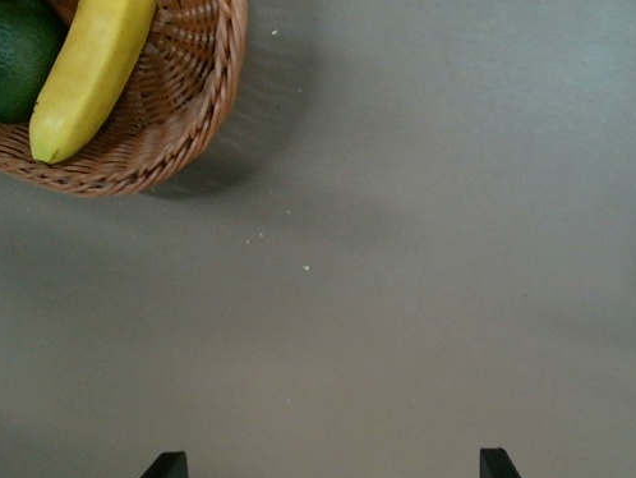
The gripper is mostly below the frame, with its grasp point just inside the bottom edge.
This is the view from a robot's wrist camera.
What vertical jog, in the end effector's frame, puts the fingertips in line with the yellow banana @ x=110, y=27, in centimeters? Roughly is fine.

The gripper should go 20 centimeters up.

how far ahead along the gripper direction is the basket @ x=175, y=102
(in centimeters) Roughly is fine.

Around 22 centimeters forward.

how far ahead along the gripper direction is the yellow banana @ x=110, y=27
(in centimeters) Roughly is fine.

Around 17 centimeters forward.

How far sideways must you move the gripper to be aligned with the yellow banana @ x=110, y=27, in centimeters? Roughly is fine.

It comes to 15 centimeters left.

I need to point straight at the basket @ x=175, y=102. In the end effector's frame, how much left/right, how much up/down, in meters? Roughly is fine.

The gripper should go 0.13 meters left and 0.16 meters up.

